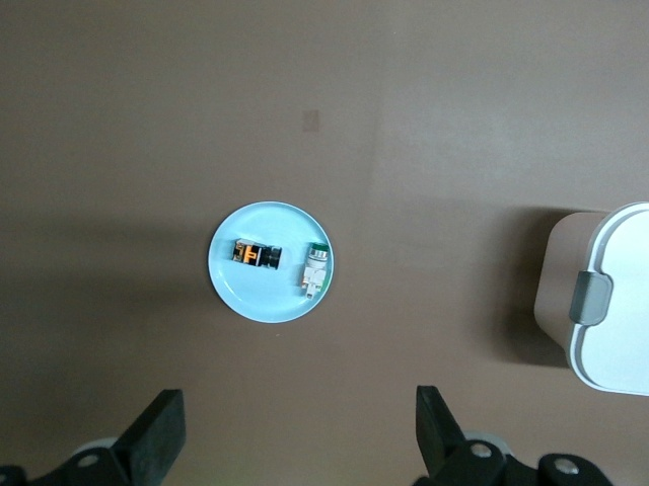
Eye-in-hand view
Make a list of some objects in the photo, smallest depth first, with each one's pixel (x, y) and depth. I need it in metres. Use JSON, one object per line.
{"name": "white plastic container", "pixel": [592, 298], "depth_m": 0.460}
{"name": "light blue plate", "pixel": [260, 295], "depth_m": 0.607}

